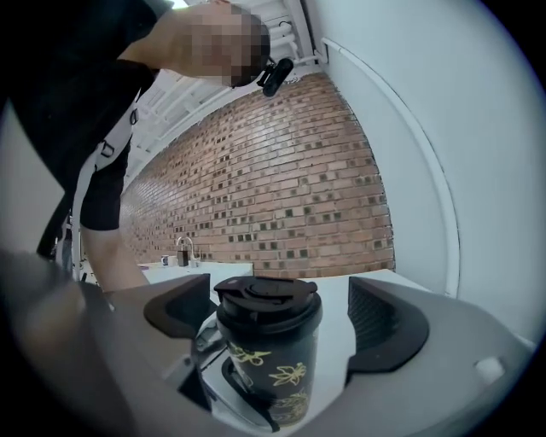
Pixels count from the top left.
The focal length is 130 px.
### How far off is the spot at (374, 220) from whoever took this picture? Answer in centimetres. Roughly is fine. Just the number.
60

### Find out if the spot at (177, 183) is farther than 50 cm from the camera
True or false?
True

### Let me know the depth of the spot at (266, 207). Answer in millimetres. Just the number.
812

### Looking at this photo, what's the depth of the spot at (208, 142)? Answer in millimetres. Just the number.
1125

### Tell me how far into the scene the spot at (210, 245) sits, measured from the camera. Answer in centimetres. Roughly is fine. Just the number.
93

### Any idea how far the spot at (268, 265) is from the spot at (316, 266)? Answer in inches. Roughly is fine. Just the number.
11

